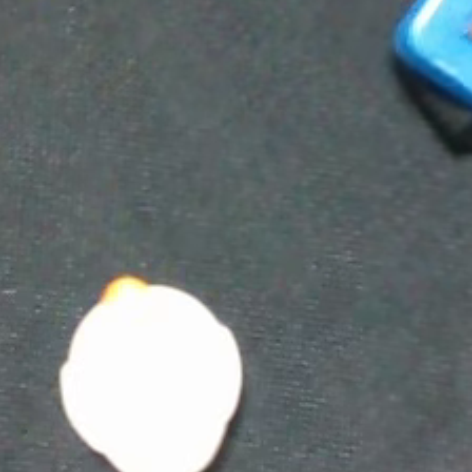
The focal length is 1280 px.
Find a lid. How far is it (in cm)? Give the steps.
Location: (154, 386)
Endpoints: (110, 464), (194, 297)
Apparent size = sqrt((194 - 110)^2 + (464 - 297)^2) = 187 px
Actual size ≈ 4.8 cm
Distance = focal length * actual size / apparent size = 1280 * 4.8 / 187 = 32.9 cm
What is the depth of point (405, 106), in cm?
34.3
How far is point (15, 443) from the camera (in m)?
0.344
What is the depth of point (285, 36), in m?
0.343
